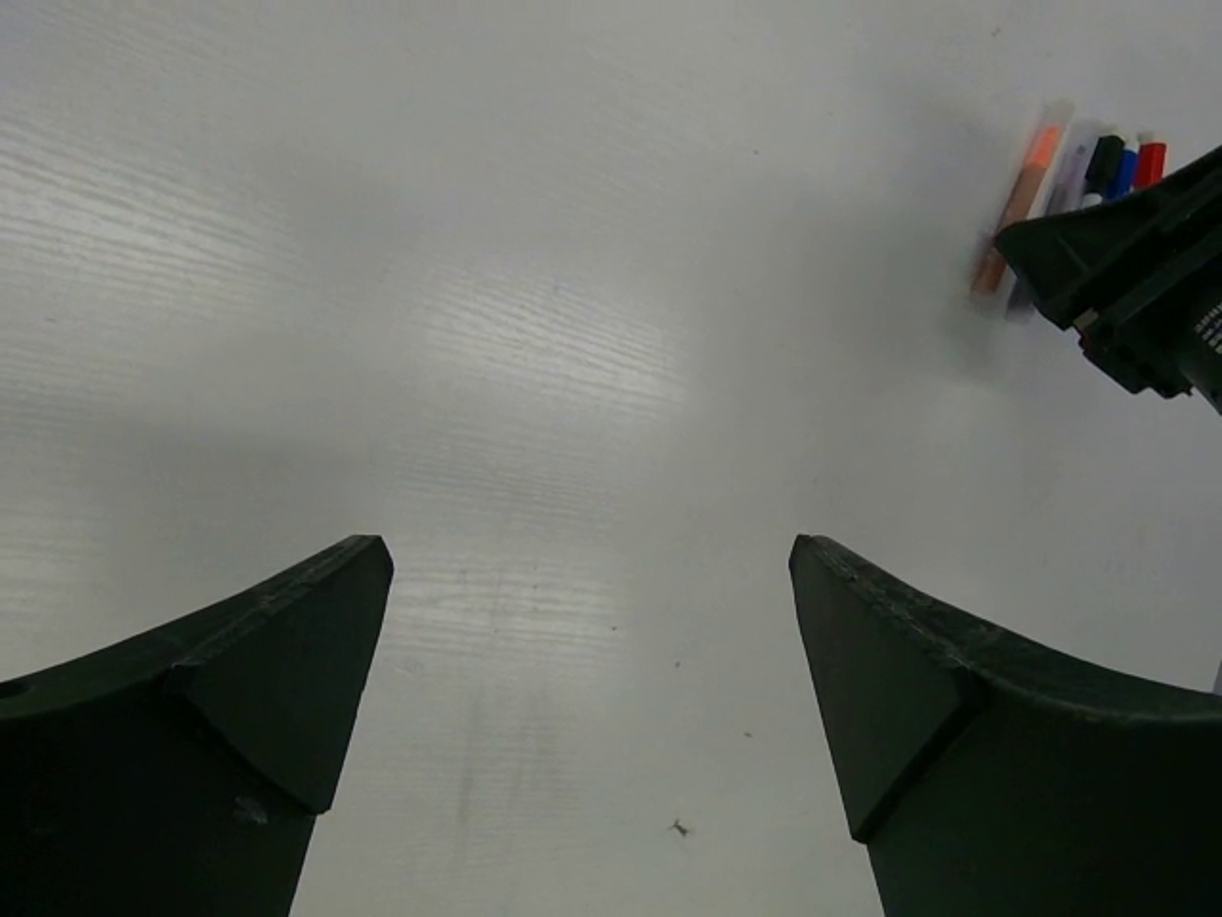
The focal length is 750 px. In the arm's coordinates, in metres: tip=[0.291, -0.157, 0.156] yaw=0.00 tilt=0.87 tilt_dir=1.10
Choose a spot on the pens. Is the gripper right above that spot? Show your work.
Pens: at (1070, 182)
Spot straight below the gripper: (414, 464)
Gap right in the image ≈ 0.378 m
Gap up in the image ≈ 0.139 m
Image right, in the arm's axes = (cos(yaw), sin(yaw)) = (cos(0.00), sin(0.00)) = (1.000, 0.000)
Image up, in the arm's axes = (-sin(yaw), cos(yaw)) = (0.000, 1.000)
Move = gap right × image right + gap up × image up = 0.378 × (1.000, 0.000) + 0.139 × (0.000, 1.000) = (0.378, 0.139) m
New position = tip + move = (0.291, -0.157) + (0.378, 0.139) = (0.669, -0.018) m
Length of the move = √(0.378² + 0.139²) = 0.403 m
Lined up (within 0.02 m)? 0.403 ≥ 0.02, so no
